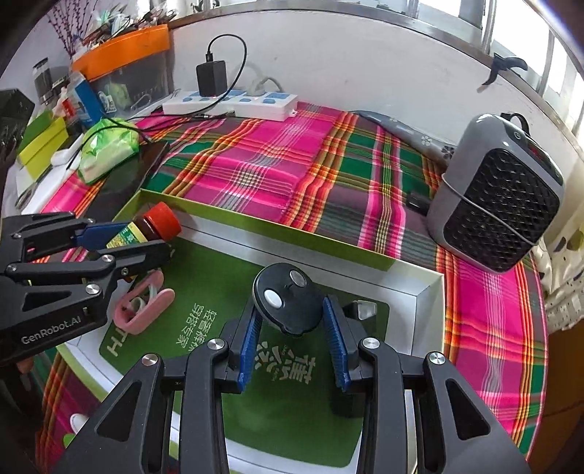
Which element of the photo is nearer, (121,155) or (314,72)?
(121,155)

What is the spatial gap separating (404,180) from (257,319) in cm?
22.6

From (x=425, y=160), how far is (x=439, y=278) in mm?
229

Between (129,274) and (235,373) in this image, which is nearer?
(235,373)

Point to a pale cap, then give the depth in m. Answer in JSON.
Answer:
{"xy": [363, 310], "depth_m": 0.113}

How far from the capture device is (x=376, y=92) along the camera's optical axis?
0.999 ft

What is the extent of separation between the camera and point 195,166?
221 millimetres

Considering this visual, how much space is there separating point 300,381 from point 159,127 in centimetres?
41.0

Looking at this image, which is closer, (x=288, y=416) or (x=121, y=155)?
(x=288, y=416)

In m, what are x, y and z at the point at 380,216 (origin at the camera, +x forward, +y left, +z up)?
(0.186, -0.080, 0.025)

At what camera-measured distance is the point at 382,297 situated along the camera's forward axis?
0.15 meters

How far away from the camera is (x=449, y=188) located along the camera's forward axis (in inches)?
5.43

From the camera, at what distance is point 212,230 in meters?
0.16

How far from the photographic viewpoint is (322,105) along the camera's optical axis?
0.36 meters

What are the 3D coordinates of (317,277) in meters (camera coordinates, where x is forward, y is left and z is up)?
(0.154, -0.019, -0.023)

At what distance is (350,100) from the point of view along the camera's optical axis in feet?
1.11

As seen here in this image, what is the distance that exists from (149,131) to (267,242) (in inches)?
12.94

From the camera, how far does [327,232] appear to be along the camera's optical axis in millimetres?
180

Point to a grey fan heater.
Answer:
(500, 201)
